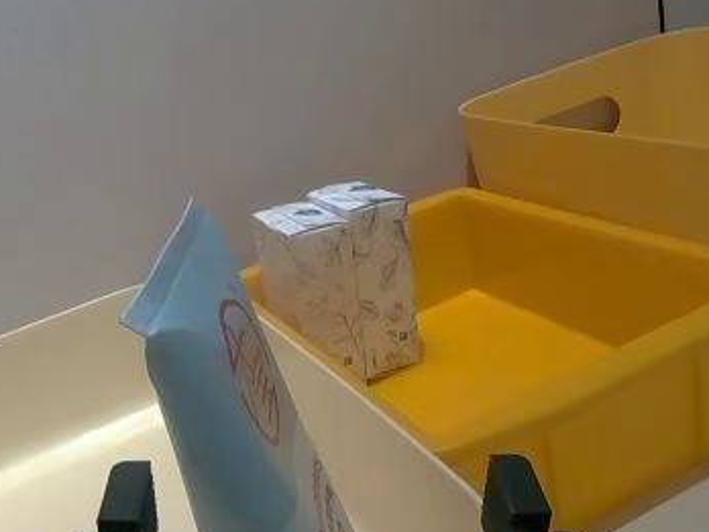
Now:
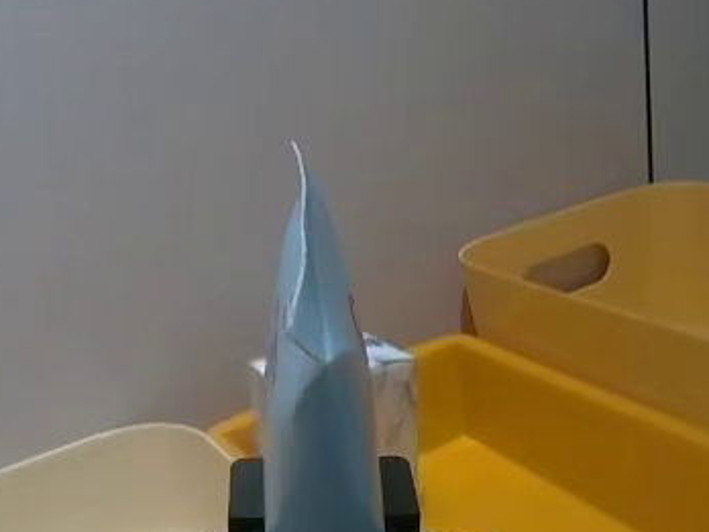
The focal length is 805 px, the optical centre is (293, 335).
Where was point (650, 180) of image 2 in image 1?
[662, 32]
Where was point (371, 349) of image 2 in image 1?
[363, 192]
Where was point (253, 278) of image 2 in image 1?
[255, 138]
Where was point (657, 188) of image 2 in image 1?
[666, 36]
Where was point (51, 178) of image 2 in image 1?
[54, 43]
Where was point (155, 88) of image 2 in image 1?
out of view
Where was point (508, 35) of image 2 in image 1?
out of view
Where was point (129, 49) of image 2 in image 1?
out of view
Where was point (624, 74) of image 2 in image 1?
out of view
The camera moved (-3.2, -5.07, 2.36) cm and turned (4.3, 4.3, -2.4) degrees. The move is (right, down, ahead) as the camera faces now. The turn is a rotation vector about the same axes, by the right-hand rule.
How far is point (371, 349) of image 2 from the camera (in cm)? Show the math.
Match in image 1: (363, 192)
Lens distortion: small
Corrected for the turn = (363, 192) rotated by (-4.3, -4.3, 2.4) degrees = (307, 256)
Parallax in y = 256 − 349 = -93 px
Pixels from centre = 256 − 335 = -79 px
Depth = (focal length × move down − pixels from centre × move ahead) / parallax = (805 × (-5.07) − (-79) × 2.36) / (-93) = (-4081.35 − (-186.44)) / (-93) = -3894.91 / (-93) = 41.9 cm
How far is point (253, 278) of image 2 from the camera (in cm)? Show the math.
Match in image 1: (255, 138)
Lens distortion: small
Corrected for the turn = (255, 138) rotated by (-4.3, -4.3, 2.4) degrees = (202, 197)
Parallax in y = 197 − 278 = -81 px
Pixels from centre = 197 − 335 = -138 px
Depth = (focal length × move down − pixels from centre × move ahead) / parallax = (805 × (-5.07) − (-138) × 2.36) / (-81) = (-4081.35 − (-325.68)) / (-81) = -3755.67 / (-81) = 46.4 cm
